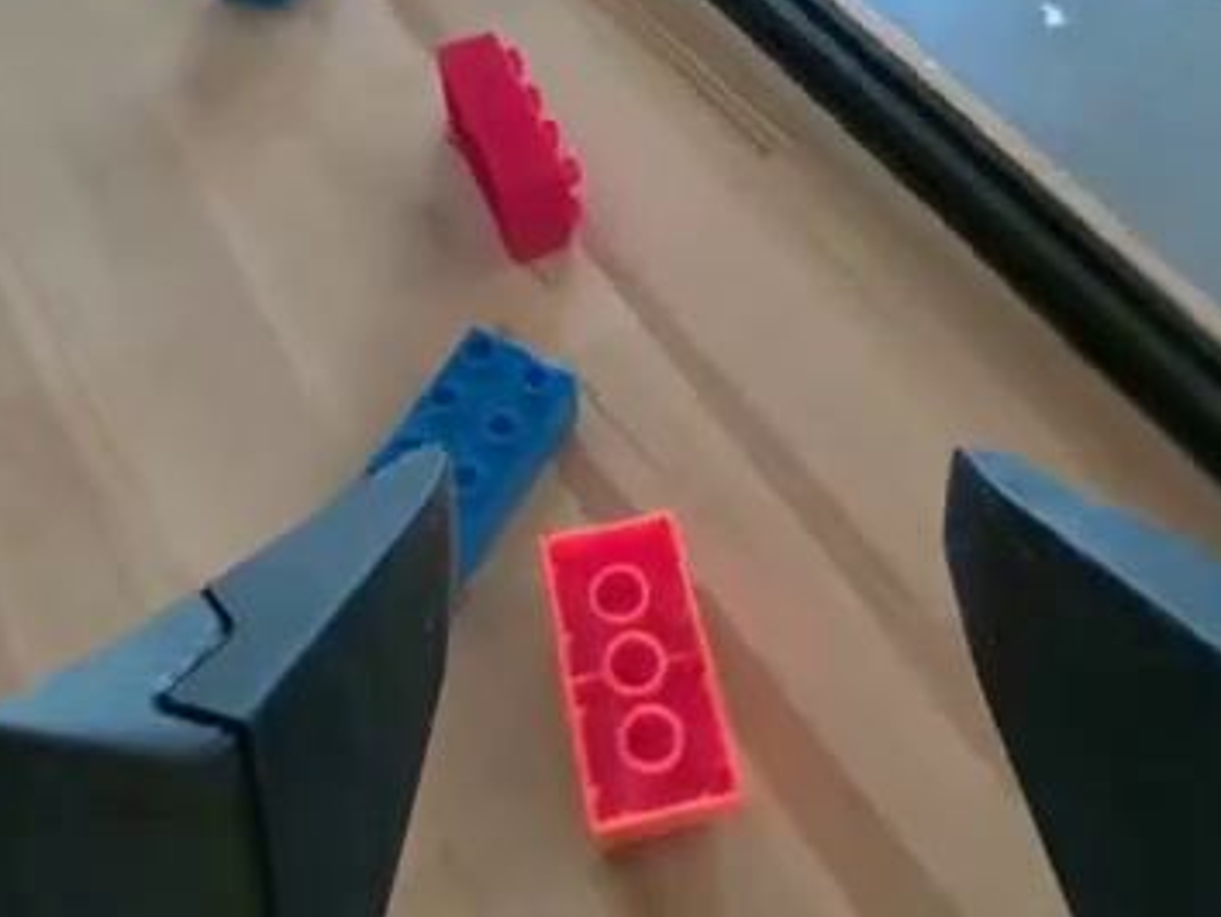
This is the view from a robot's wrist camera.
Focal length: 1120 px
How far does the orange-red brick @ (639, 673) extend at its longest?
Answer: roughly 2.6 inches
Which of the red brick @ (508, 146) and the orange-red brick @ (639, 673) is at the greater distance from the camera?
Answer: the red brick
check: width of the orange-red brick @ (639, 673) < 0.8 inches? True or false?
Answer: false
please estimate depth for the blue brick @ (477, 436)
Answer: roughly 10.9 inches
